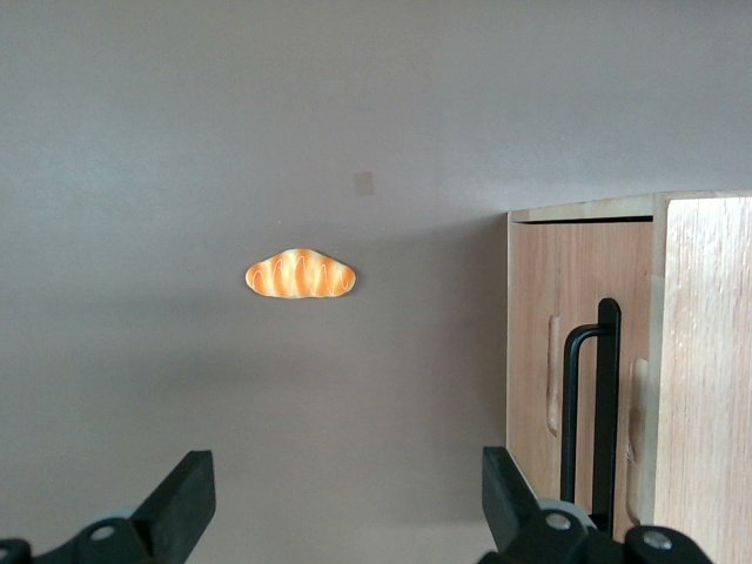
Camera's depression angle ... 84 degrees
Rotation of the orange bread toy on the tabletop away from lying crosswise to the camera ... 1 degree
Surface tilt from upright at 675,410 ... 89 degrees
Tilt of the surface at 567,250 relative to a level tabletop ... 90 degrees
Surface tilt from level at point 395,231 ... 0 degrees
